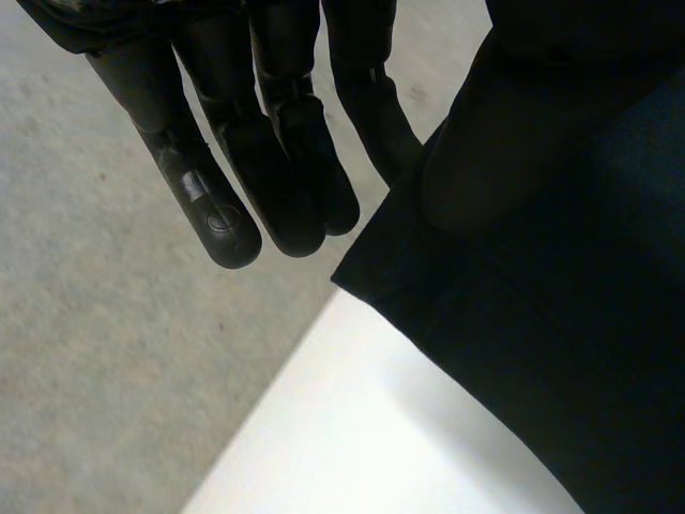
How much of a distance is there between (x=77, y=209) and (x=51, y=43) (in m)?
0.18

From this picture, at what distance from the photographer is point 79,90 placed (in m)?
0.47

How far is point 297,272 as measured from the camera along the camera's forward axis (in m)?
0.56

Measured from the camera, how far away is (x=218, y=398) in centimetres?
54.7

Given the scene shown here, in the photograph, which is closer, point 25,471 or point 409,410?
point 409,410

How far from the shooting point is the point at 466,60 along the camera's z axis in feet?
2.02

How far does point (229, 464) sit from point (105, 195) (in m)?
0.35

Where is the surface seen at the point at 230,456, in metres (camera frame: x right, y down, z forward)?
(-0.141, 0.245, 0.522)

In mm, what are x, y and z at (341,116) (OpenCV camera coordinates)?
(-2, -194, 564)

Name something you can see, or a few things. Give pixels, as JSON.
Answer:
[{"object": "cloth", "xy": [557, 322]}]

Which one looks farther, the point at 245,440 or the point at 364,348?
the point at 245,440

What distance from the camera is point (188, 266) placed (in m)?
0.52

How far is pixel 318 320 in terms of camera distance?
56.9 centimetres

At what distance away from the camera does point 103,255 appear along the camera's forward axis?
1.609ft

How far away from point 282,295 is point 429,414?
0.32m

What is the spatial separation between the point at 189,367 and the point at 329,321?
0.613 ft

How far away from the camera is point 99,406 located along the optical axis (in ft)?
1.66

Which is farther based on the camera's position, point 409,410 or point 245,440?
point 245,440
